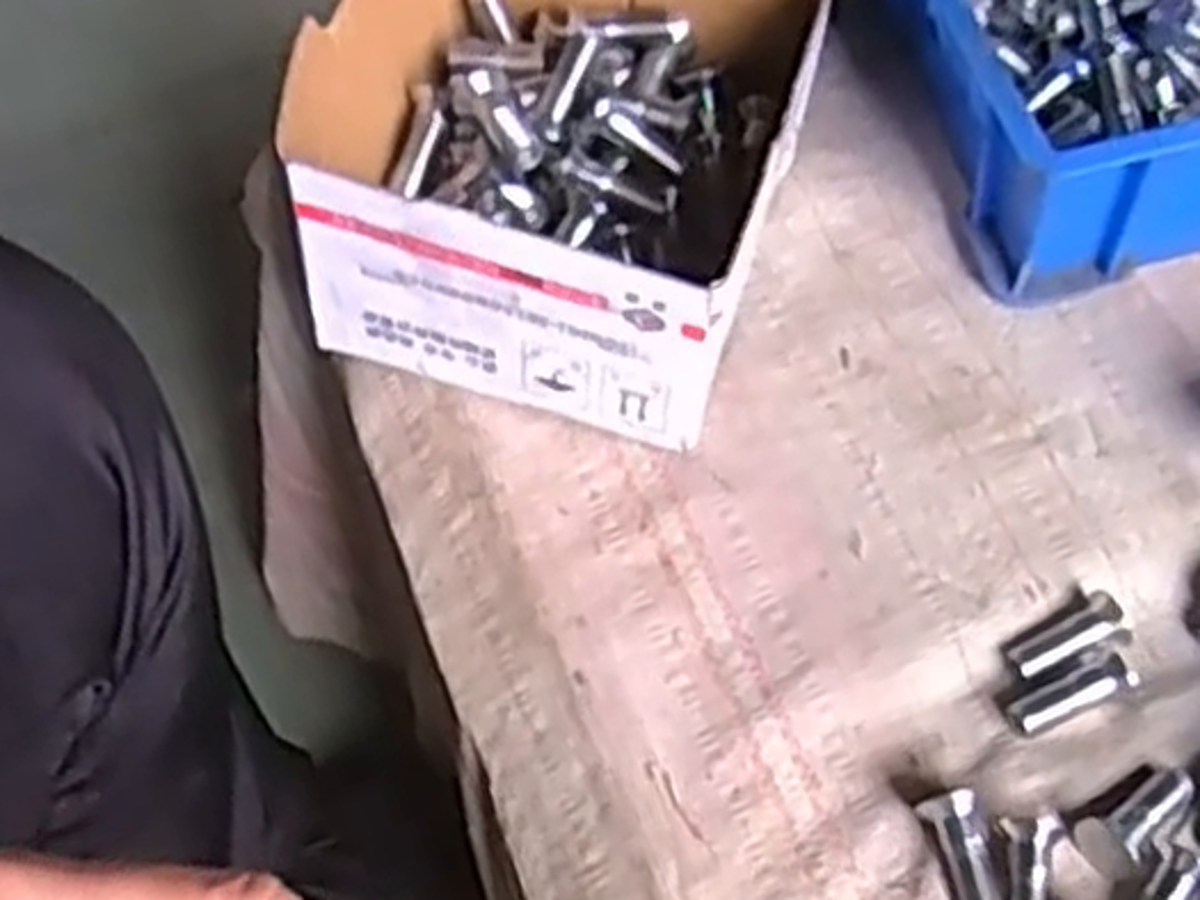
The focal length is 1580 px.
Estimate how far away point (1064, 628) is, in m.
0.464
